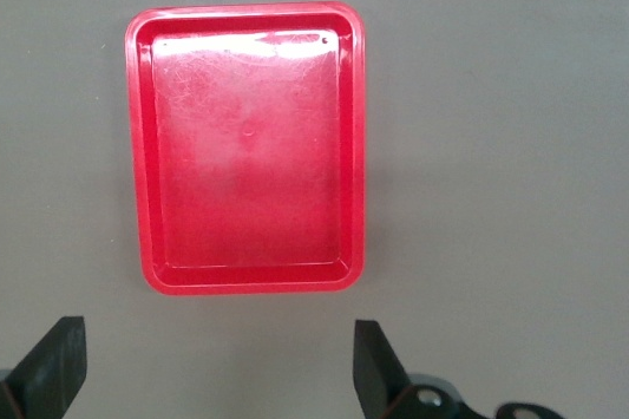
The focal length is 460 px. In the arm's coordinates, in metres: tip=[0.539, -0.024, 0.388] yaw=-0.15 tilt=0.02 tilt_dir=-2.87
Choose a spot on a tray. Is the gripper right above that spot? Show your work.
Tray: at (247, 93)
Spot straight below the gripper: (249, 172)
Gap right in the picture ≈ -0.002 m
Gap up in the picture ≈ 0.094 m
Picture right, in the arm's axes = (cos(yaw), sin(yaw)) = (cos(-0.15), sin(-0.15)) = (0.989, -0.149)
Picture up, in the arm's axes = (-sin(yaw), cos(yaw)) = (0.149, 0.989)
Move = gap right * picture right + gap up * picture up = -0.002 * (0.989, -0.149) + 0.094 * (0.149, 0.989) = (0.012, 0.093) m
Target = tip + move = (0.539, -0.024) + (0.012, 0.093) = (0.551, 0.069) m
Length of the move = sqrt(0.012^2 + 0.093^2) = 0.094 m
Lined up (within 0.02 m)? 0.094 >= 0.02, so no
